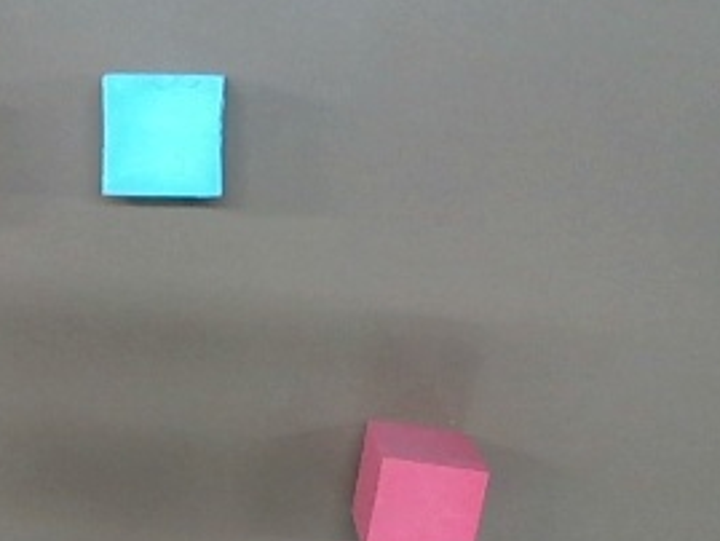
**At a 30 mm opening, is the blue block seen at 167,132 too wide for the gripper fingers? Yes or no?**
Yes

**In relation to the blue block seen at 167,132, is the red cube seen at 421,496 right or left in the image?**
Right

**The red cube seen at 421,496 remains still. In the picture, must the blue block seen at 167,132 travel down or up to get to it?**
Down

